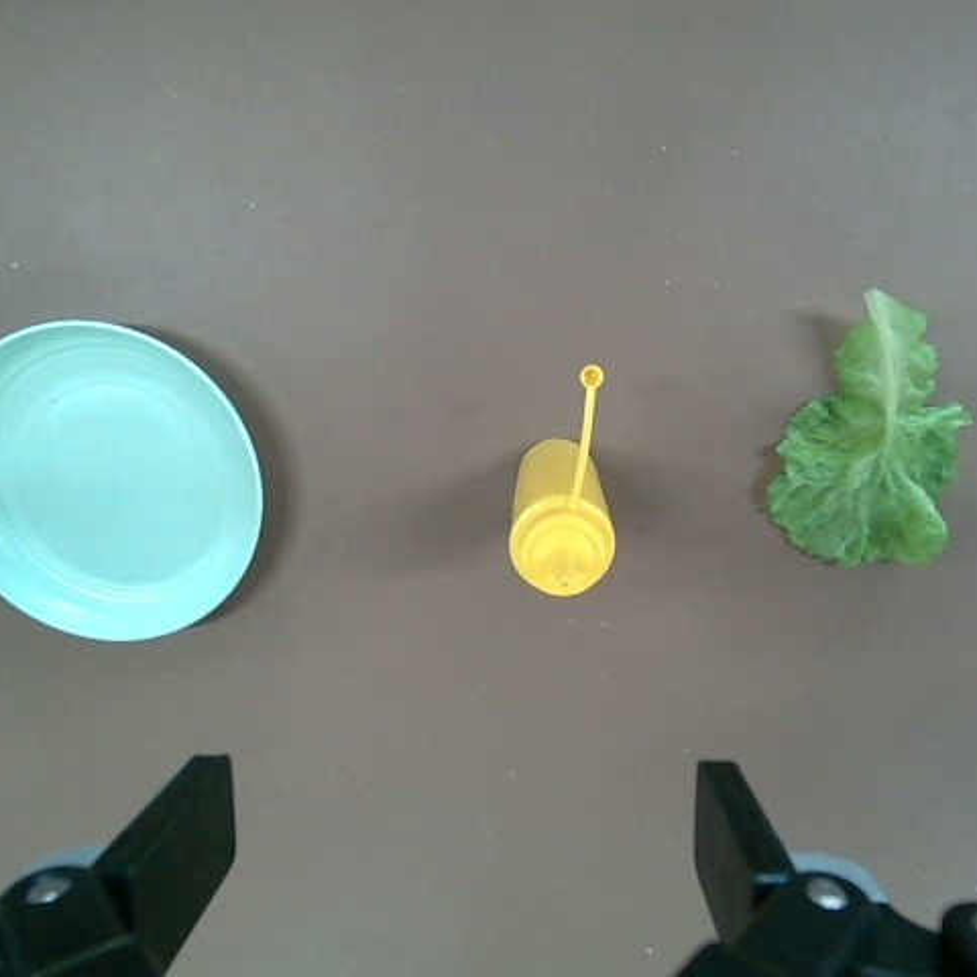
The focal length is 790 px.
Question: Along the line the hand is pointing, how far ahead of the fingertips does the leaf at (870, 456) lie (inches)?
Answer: 12.0 in

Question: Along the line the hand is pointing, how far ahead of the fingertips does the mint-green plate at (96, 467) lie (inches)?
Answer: 13.1 in

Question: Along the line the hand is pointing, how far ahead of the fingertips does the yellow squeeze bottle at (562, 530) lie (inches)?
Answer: 7.1 in

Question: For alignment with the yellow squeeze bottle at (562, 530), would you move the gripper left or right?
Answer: right

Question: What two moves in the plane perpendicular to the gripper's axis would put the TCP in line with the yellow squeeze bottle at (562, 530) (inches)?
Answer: 1.2 in to the right, 0.9 in up

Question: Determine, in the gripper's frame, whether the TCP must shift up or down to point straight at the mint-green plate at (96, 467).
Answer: up

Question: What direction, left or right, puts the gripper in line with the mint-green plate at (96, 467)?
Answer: left

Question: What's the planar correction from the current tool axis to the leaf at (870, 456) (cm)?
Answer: 21.8 cm to the right, 4.5 cm up

